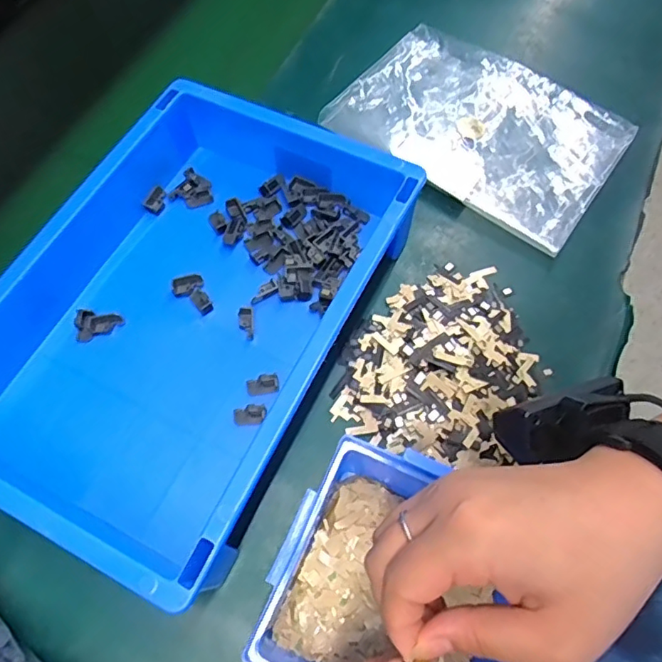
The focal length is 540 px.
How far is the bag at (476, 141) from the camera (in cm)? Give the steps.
Endpoints: (371, 66), (597, 195)
True span ~ 22.8 cm
Span in pixels = sqrt((597 - 371)**2 + (195 - 66)**2) = 260 px
Distance = focal length * true span / span in pixels = 540 * 22.8 / 260 = 47.4 cm
